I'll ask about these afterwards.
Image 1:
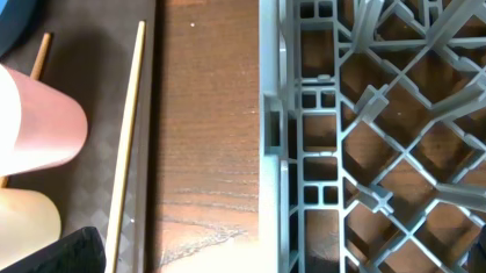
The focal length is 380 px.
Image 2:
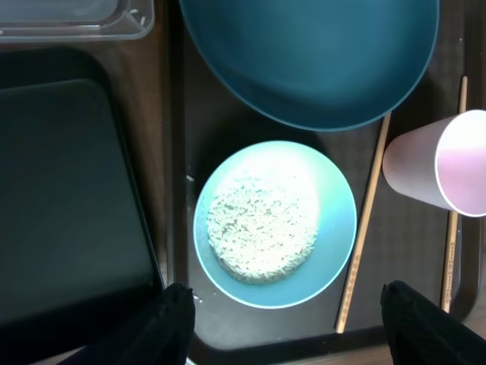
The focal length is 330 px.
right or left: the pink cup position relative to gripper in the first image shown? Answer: left
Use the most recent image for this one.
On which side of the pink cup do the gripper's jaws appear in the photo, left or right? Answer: left
